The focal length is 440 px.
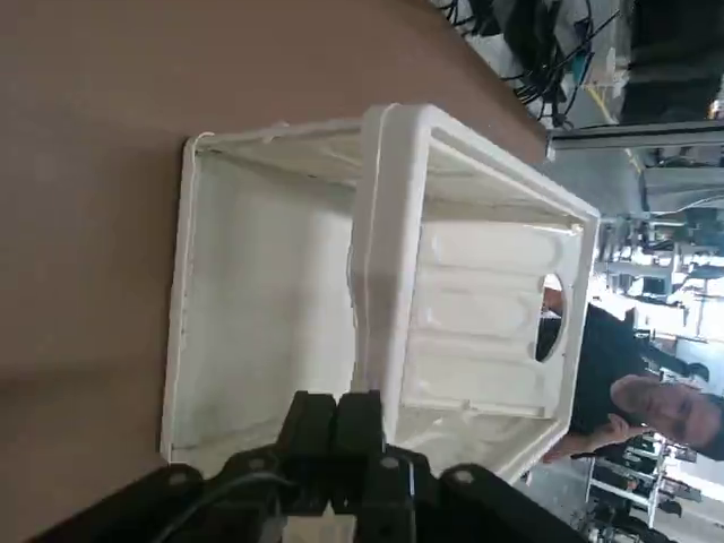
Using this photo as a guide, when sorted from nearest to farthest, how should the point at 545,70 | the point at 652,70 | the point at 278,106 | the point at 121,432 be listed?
the point at 121,432
the point at 278,106
the point at 545,70
the point at 652,70

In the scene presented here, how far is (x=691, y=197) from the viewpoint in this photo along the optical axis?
5679mm

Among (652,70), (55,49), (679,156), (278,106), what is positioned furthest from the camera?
(679,156)

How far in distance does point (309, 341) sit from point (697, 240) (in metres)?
6.853

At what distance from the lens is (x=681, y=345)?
572.8cm

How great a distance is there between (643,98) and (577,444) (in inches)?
157.93

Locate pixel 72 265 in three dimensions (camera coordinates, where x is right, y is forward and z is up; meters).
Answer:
(-0.206, 0.305, 0.008)

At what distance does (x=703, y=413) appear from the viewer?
119.2cm

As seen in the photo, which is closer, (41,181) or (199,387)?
(41,181)

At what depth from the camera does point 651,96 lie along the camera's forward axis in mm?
4064

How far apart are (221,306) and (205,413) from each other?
0.096 metres

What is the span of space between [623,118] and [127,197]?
16.251 feet

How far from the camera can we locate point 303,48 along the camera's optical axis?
1.433ft

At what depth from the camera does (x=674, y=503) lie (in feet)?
20.052

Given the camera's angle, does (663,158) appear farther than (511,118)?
Yes

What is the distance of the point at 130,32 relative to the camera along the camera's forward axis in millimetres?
314

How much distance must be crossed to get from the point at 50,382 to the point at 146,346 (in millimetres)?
68

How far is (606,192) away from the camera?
200.35 inches

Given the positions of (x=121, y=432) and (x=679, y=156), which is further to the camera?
(x=679, y=156)

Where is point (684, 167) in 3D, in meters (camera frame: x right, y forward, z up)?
(4.166, 5.653, 1.413)

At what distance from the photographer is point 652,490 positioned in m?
6.186

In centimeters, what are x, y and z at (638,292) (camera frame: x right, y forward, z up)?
(347.9, 553.3, -20.7)

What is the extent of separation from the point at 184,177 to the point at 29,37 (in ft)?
0.404
